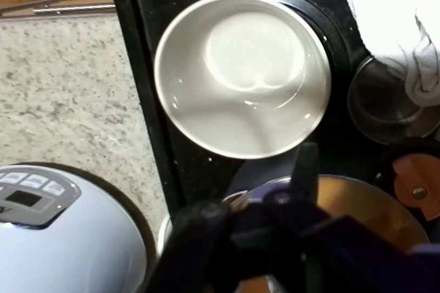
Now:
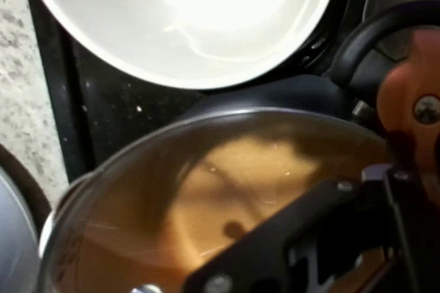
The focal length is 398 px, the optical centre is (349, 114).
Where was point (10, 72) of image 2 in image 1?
[118, 139]
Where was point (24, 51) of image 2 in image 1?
[128, 125]
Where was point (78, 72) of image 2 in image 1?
[171, 141]
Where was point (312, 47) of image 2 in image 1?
hidden
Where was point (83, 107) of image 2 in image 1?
[175, 161]
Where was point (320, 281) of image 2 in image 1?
on the gripper
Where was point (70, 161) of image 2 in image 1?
[169, 196]
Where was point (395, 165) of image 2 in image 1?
on the gripper
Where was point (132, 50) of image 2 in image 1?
[218, 139]
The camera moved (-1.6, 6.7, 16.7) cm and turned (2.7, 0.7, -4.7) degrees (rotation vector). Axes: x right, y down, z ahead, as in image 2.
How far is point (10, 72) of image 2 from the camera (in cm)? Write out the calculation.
In image 1: (118, 139)
Lens distortion: small
With the camera's turn undone = (118, 139) rotated by (-2.7, -0.7, 4.7) degrees = (109, 139)
Shift in x = 109 − 10 = 99 px
Pixels from centre = 109 − 349 = -240 px
Depth = (focal length × move right − pixels from centre × move ahead) / shift = (398 × (-1.6) − (-240) × 16.7) / 99 = (-636.8 − (-4008)) / 99 = 3371.2 / 99 = 34.1 cm
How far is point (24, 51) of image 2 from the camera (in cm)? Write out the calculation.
In image 1: (128, 125)
Lens distortion: small
With the camera's turn undone = (128, 125) rotated by (-2.7, -0.7, 4.7) degrees = (120, 125)
Shift in x = 120 − 24 = 96 px
Pixels from centre = 120 − 349 = -229 px
Depth = (focal length × move right − pixels from centre × move ahead) / shift = (398 × (-1.6) − (-229) × 16.7) / 96 = (-636.8 − (-3824.3)) / 96 = 3187.5 / 96 = 33.2 cm
